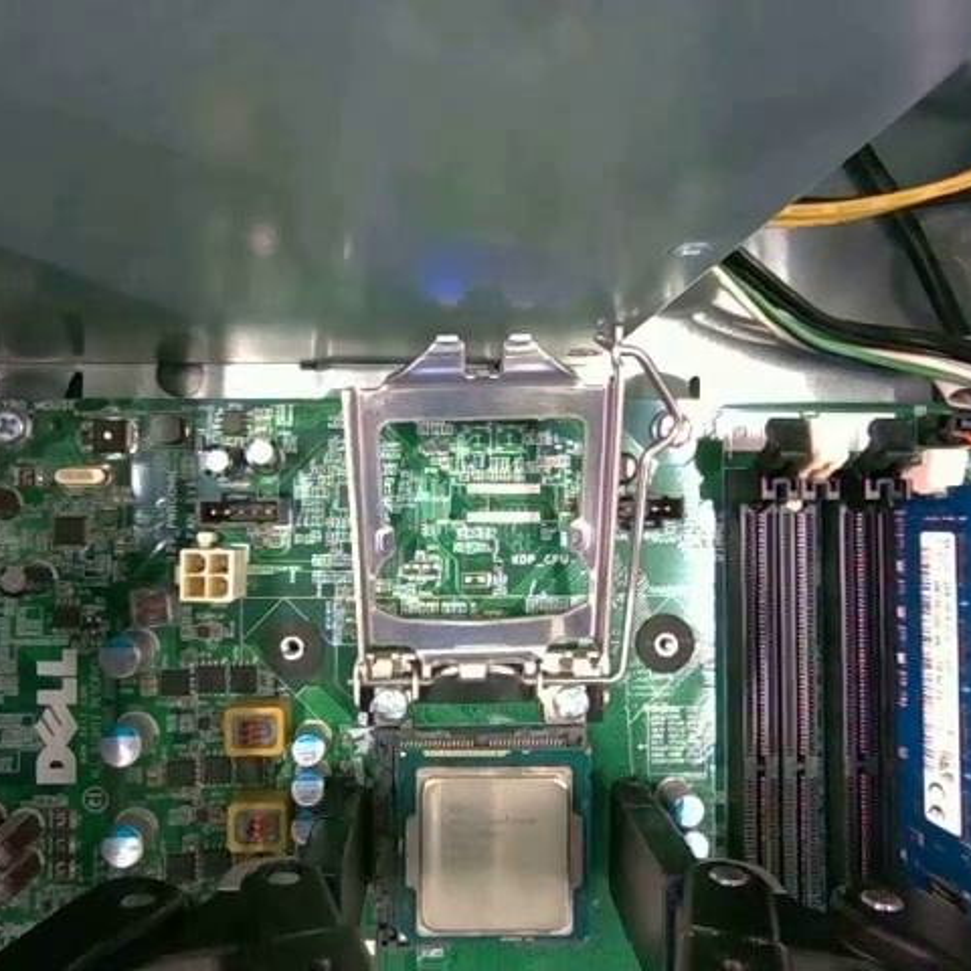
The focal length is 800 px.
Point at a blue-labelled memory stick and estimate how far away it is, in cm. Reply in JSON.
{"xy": [947, 668], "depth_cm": 14.2}
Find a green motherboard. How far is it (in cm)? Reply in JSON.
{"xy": [77, 607], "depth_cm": 15.7}
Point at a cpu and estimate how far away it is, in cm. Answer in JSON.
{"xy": [492, 850], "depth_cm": 15.2}
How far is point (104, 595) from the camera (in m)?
0.158
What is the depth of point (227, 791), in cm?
15.8
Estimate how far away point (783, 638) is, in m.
0.160
